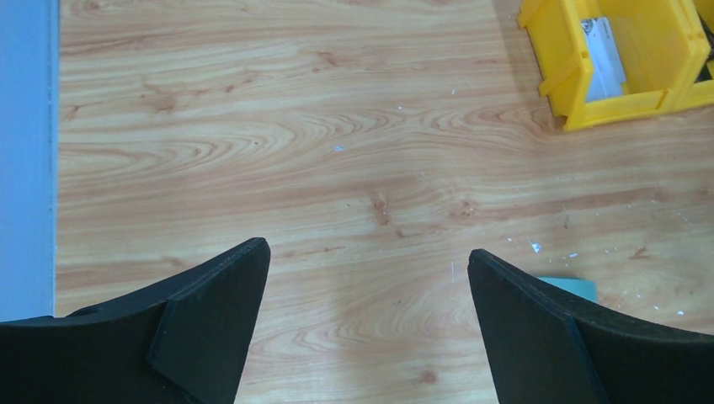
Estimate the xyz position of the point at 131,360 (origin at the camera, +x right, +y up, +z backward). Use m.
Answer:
(-0.044, -0.030, -0.069)

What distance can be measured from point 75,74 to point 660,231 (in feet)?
2.144

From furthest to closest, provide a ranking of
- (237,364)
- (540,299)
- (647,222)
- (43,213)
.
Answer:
(647,222) > (43,213) > (237,364) > (540,299)

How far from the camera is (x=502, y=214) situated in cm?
38.4

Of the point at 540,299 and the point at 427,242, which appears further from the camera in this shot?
the point at 427,242

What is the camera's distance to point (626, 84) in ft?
1.361

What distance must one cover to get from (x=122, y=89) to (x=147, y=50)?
5.1 cm

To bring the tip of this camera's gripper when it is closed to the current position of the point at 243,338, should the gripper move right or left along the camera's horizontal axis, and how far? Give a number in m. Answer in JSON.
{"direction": "left", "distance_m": 0.042}

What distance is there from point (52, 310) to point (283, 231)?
0.747ft

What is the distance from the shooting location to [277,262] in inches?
14.21

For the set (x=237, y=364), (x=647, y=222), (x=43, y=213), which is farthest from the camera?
(x=647, y=222)

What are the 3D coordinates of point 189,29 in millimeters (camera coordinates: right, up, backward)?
(-194, 197, -402)

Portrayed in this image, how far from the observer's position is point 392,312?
0.359 metres

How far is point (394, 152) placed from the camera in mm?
390

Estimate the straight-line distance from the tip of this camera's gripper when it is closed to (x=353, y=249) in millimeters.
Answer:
220

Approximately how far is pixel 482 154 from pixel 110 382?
15.18 inches

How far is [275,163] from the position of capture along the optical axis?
38.0 cm

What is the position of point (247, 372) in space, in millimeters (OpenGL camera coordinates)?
(-110, -157, -340)

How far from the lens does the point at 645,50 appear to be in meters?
0.390

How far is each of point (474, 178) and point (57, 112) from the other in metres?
0.445

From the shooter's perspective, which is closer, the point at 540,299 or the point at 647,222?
the point at 540,299

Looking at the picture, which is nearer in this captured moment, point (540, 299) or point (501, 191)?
point (540, 299)

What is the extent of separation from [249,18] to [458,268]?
0.360 m

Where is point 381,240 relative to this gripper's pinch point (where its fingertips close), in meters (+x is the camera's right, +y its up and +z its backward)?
(0.019, -0.017, -0.222)

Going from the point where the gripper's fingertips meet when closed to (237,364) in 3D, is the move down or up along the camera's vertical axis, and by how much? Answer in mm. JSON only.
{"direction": "down", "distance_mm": 35}

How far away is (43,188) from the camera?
0.364 m

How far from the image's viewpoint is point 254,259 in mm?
142
